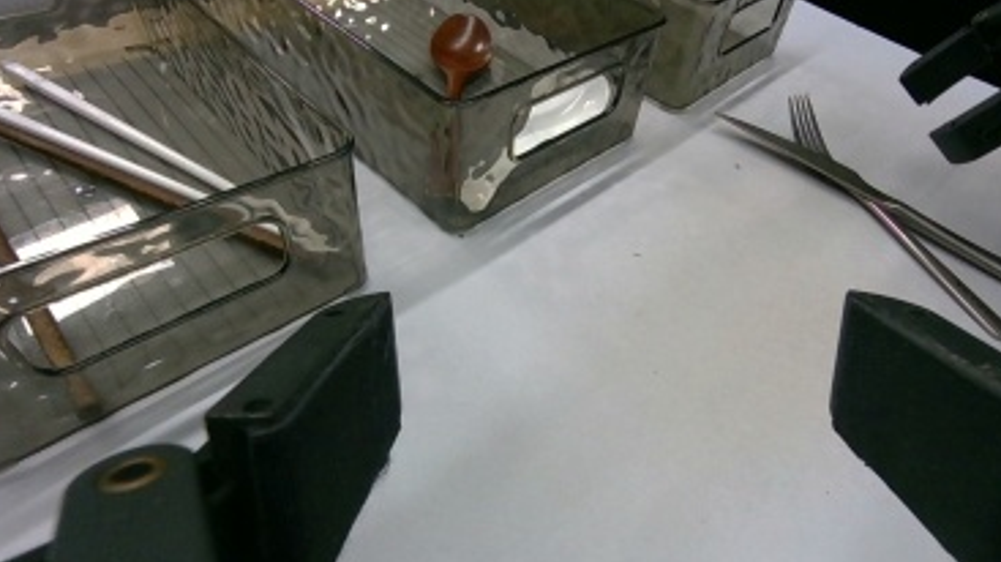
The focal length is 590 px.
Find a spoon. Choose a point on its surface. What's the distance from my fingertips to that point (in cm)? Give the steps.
Where the fingertips would meet: at (619, 324), depth: about 11.4 cm
Spoon: at (459, 45), depth: about 37.4 cm
Forward = object depth - fingertip depth = 37.4 - 11.4 = 26.0 cm
Right of the fingertips: about -7.9 cm
Down from the fingertips: about -15.9 cm
Straight-line distance = sqrt(forward^2 + right^2 + down^2) = sqrt(26.0^2 + (-7.9)^2 + (-15.9)^2) = 31.5 cm
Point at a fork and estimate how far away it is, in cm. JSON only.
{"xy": [805, 124], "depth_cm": 40.3}
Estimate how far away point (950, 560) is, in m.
0.223
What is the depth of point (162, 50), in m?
0.348
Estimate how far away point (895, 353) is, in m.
0.083
